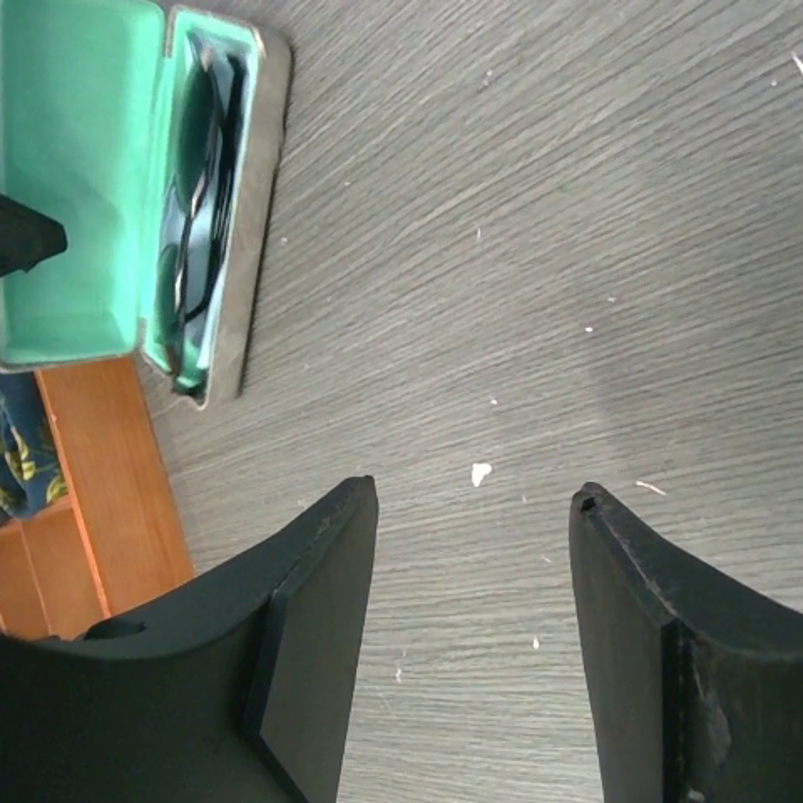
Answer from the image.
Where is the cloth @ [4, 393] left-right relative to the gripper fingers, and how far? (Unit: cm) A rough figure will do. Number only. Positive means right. -23
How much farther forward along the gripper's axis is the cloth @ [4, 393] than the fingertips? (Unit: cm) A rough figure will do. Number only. 15
